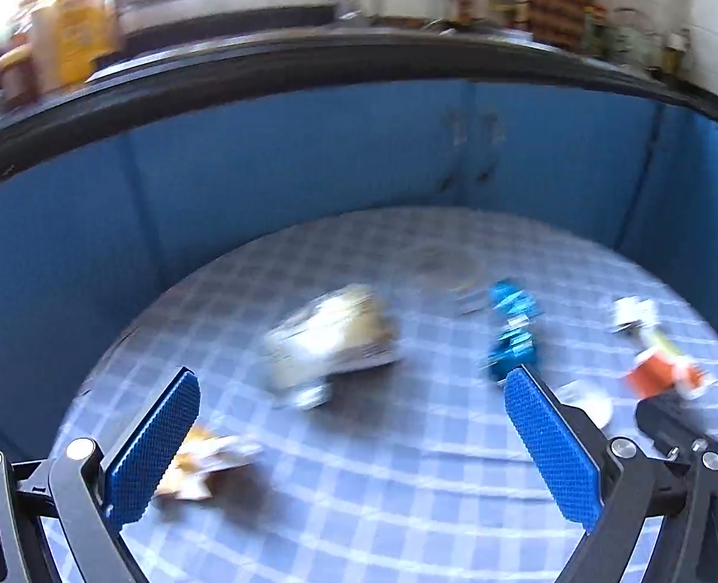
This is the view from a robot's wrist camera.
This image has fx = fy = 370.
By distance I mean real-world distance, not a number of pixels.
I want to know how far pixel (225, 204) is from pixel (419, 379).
23.7 cm

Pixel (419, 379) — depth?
24.4 cm

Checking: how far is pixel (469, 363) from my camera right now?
25.4 cm

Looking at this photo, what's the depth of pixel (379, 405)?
23.0 cm

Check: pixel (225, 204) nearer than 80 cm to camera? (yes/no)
Yes

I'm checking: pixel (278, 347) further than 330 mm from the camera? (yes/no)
No

